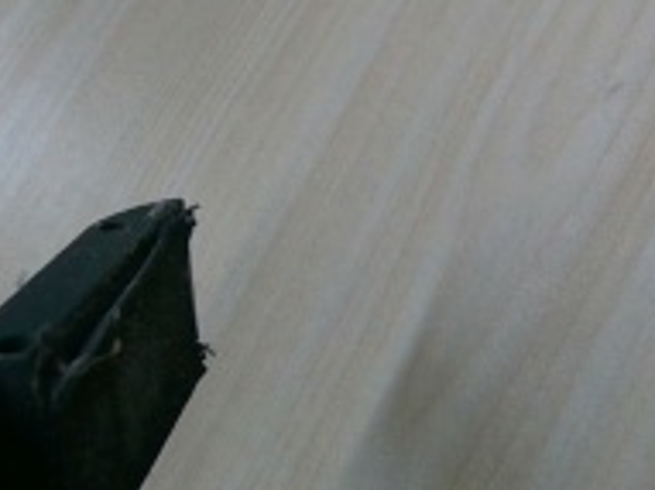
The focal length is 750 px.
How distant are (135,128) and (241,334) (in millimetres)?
64

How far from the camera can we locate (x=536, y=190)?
0.127m

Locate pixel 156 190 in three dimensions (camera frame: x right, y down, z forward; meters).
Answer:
(-0.038, -0.013, 0.172)

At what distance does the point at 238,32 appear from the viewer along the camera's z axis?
0.578 ft

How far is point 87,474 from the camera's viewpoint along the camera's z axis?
7.4 centimetres

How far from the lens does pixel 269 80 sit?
6.56 inches

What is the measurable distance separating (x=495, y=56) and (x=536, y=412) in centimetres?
6.7

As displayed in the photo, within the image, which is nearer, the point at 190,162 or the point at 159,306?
the point at 159,306

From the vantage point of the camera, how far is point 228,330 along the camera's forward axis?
0.149 meters

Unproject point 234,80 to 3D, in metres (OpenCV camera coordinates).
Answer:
(-0.021, -0.038, 0.172)

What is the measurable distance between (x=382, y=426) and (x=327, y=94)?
0.070m

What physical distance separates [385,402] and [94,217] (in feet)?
0.283

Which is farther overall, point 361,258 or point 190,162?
point 190,162

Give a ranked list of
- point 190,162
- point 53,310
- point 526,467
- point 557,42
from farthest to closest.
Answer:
point 190,162 → point 557,42 → point 526,467 → point 53,310

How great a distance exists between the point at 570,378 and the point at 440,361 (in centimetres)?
2.2

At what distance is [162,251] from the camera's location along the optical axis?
91mm

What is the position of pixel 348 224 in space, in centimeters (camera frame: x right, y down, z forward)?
(0.4, -0.4, 14.4)

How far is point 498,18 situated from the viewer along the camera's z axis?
142mm

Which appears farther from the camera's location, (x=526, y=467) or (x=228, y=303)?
(x=228, y=303)

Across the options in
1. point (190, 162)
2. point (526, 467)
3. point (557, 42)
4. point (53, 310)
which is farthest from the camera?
point (190, 162)

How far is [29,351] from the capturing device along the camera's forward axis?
0.067 m

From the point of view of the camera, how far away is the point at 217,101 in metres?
0.172

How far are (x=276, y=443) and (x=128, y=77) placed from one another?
0.102 m
